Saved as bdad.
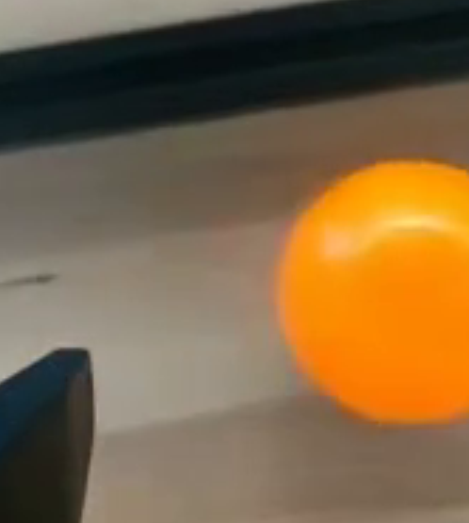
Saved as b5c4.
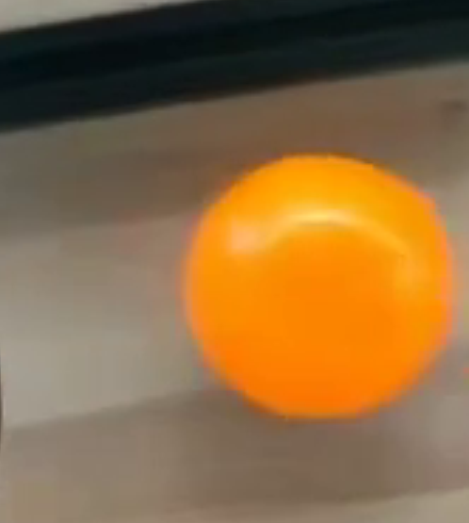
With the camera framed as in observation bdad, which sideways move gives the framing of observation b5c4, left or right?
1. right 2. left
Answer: 1
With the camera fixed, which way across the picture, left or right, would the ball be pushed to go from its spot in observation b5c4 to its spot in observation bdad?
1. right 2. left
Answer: 1
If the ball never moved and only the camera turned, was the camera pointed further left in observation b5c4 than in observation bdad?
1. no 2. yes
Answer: 1
